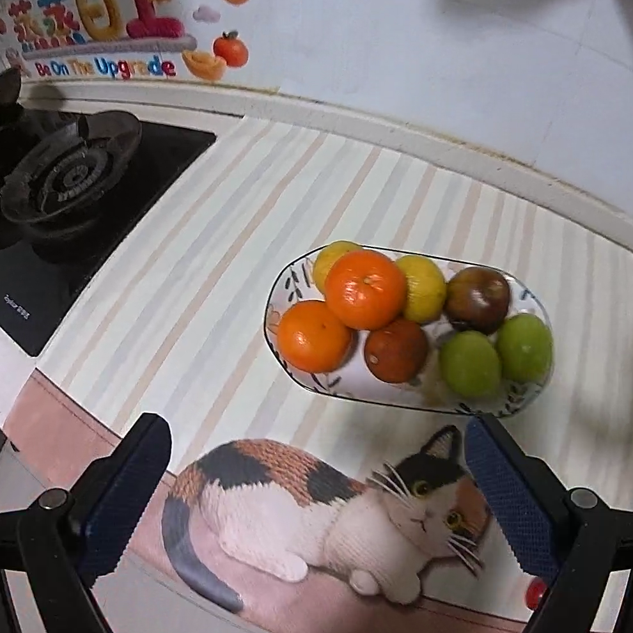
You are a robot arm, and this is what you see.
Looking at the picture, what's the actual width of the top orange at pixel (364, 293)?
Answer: 6.3 centimetres
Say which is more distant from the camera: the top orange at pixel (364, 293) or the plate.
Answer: The plate
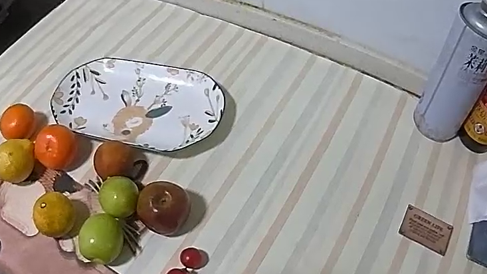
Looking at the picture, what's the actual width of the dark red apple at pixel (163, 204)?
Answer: 6.4 centimetres
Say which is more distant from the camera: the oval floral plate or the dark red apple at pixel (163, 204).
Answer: The oval floral plate
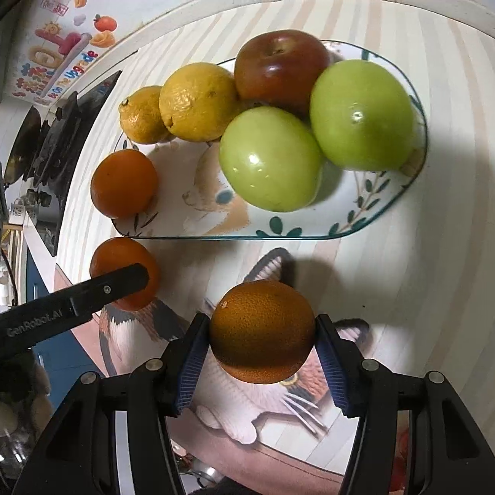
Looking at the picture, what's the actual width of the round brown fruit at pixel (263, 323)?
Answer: 4.8 centimetres
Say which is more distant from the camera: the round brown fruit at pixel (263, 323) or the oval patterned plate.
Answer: The oval patterned plate
